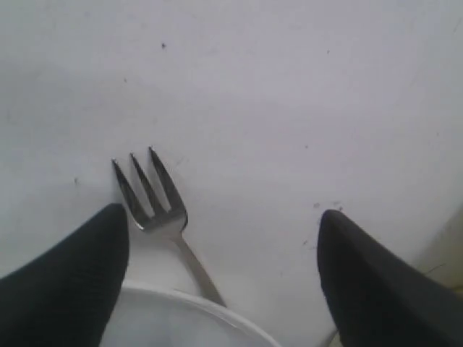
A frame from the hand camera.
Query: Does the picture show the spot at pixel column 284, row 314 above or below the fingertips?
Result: Below.
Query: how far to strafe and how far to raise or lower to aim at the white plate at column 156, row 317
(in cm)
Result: 4.2 centimeters to the left / 8.9 centimeters down.
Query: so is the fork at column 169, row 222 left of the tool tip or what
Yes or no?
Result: Yes.
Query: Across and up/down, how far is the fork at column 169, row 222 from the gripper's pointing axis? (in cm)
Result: 2.9 centimeters to the left / 2.1 centimeters down.
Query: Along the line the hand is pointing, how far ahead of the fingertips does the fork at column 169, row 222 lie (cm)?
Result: 5.4 centimeters.
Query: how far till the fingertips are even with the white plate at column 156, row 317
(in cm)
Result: 6.2 centimeters.
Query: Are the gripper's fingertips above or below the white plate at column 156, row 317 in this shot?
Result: Above.
